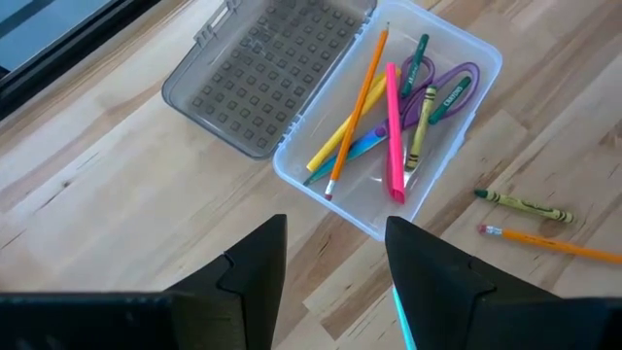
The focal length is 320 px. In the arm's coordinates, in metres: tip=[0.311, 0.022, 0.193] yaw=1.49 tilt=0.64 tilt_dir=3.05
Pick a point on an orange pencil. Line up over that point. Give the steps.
Orange pencil: at (363, 92)
Going straight down, the gripper lands at: (324, 257)
Gap right in the picture ~ 0.041 m
Gap up in the picture ~ 0.156 m
Picture right, in the arm's axes = (cos(yaw), sin(yaw)) = (cos(1.49), sin(1.49)) = (0.081, 0.997)
Picture up, in the arm's axes = (-sin(yaw), cos(yaw)) = (-0.997, 0.081)
Move = gap right * picture right + gap up * picture up = 0.041 * (0.081, 0.997) + 0.156 * (-0.997, 0.081) = (-0.152, 0.054) m
Target = tip + move = (0.311, 0.022) + (-0.152, 0.054) = (0.159, 0.076) m
Length of the move = sqrt((-0.152)**2 + 0.054**2) = 0.161 m
Lined up already (within 0.02 m)? 0.161 >= 0.02, so no
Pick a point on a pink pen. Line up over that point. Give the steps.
Pink pen: at (396, 158)
Going straight down, the gripper lands at: (324, 257)
Gap right in the picture ~ 0.068 m
Gap up in the picture ~ 0.090 m
Picture right, in the arm's axes = (cos(yaw), sin(yaw)) = (cos(1.49), sin(1.49)) = (0.081, 0.997)
Picture up, in the arm's axes = (-sin(yaw), cos(yaw)) = (-0.997, 0.081)
Move = gap right * picture right + gap up * picture up = 0.068 * (0.081, 0.997) + 0.090 * (-0.997, 0.081) = (-0.084, 0.075) m
Target = tip + move = (0.311, 0.022) + (-0.084, 0.075) = (0.227, 0.097) m
Length of the move = sqrt((-0.084)**2 + 0.075**2) = 0.113 m
Lined up already (within 0.02 m)? 0.113 >= 0.02, so no
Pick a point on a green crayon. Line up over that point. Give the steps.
Green crayon: at (465, 82)
Going straight down, the gripper lands at: (324, 257)
Gap right in the picture ~ 0.144 m
Gap up in the picture ~ 0.170 m
Picture right, in the arm's axes = (cos(yaw), sin(yaw)) = (cos(1.49), sin(1.49)) = (0.081, 0.997)
Picture up, in the arm's axes = (-sin(yaw), cos(yaw)) = (-0.997, 0.081)
Move = gap right * picture right + gap up * picture up = 0.144 * (0.081, 0.997) + 0.170 * (-0.997, 0.081) = (-0.158, 0.157) m
Target = tip + move = (0.311, 0.022) + (-0.158, 0.157) = (0.153, 0.179) m
Length of the move = sqrt((-0.158)**2 + 0.157**2) = 0.223 m
Lined up already (within 0.02 m)? 0.223 >= 0.02, so no
